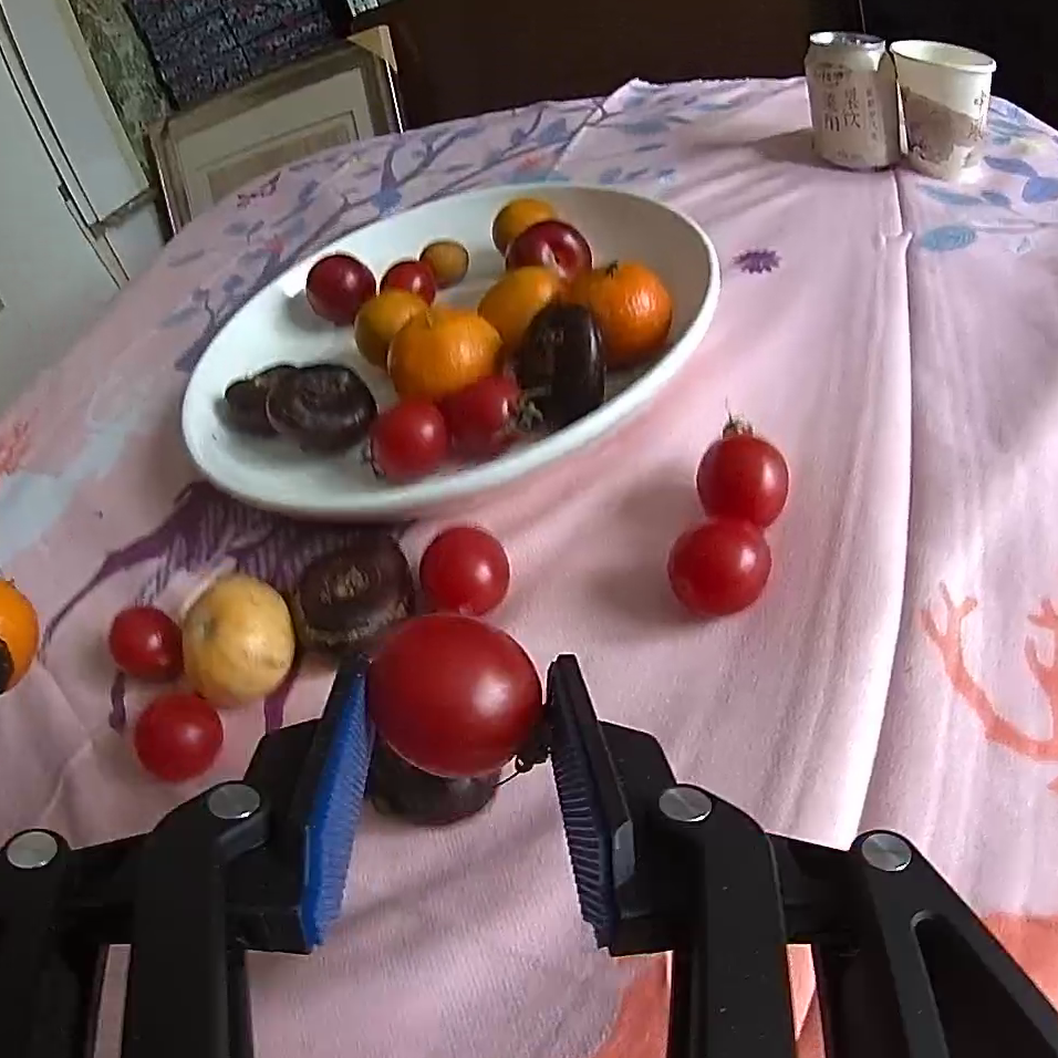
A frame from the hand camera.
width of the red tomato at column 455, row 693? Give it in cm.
3.0 cm
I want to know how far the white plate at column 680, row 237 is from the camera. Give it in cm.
29.2 cm
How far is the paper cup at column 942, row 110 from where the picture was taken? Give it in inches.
11.5 in
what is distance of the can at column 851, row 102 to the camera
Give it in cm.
33.1 cm
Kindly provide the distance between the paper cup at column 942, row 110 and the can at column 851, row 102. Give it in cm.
6.3 cm
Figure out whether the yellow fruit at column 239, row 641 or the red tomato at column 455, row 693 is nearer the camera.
the red tomato
